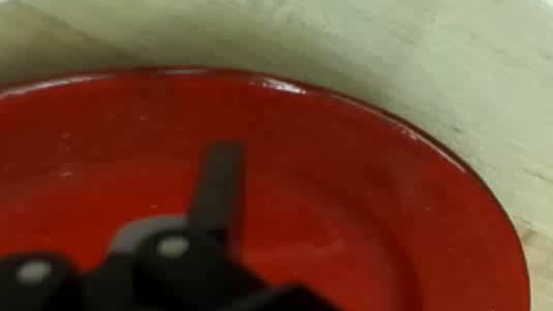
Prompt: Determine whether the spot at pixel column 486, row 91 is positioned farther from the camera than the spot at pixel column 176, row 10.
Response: Yes.

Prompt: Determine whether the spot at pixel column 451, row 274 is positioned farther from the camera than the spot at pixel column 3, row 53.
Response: Yes.

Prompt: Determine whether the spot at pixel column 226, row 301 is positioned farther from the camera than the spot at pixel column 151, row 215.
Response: No.

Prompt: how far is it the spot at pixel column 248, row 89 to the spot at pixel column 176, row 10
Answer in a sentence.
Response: In the real scene, the spot at pixel column 248, row 89 and the spot at pixel column 176, row 10 are separated by 1.3 inches, point to point.

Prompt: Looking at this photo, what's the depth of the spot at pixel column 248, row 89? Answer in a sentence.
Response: Along the camera's viewing axis, the spot at pixel column 248, row 89 is 7.6 inches out.

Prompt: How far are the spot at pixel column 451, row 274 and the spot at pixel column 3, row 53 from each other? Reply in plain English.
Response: Straight-line distance, the spot at pixel column 451, row 274 to the spot at pixel column 3, row 53: 6.2 inches.

